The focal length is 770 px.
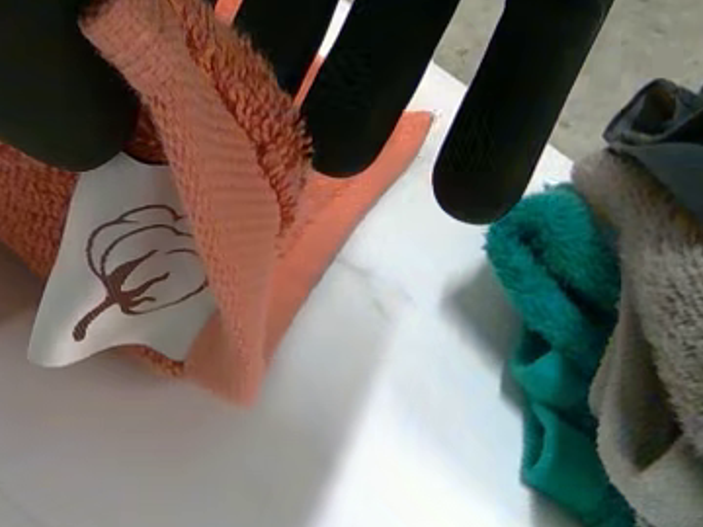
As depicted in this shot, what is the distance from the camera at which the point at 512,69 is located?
12.6 centimetres

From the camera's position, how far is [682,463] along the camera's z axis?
18.8cm

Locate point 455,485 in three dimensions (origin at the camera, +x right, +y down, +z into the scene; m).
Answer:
(0.028, 0.060, 0.222)

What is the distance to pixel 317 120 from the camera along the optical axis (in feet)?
0.414

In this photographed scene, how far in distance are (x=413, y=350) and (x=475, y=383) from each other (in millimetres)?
24

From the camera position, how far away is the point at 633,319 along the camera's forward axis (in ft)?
0.742

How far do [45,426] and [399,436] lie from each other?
0.341ft

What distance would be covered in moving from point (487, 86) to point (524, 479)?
5.79 inches

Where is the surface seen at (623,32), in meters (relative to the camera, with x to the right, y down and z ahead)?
(0.200, -0.173, 0.590)

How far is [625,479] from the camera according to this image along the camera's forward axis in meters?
0.196

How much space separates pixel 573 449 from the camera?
0.239 meters

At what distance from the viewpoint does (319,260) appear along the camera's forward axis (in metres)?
0.257

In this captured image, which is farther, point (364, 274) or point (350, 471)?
point (364, 274)

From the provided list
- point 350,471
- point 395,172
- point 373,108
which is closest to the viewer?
point 373,108

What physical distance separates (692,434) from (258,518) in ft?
0.317

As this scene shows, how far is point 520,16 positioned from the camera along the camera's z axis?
0.126 m

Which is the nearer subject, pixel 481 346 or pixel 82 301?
pixel 82 301

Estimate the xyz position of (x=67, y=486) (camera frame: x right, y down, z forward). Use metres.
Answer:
(-0.055, 0.044, 0.147)

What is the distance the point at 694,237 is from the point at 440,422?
0.284 ft

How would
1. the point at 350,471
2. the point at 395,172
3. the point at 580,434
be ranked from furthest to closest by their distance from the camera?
the point at 395,172
the point at 580,434
the point at 350,471

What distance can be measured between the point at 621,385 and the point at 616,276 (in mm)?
48

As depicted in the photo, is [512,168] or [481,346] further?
[481,346]

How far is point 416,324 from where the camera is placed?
27.3cm
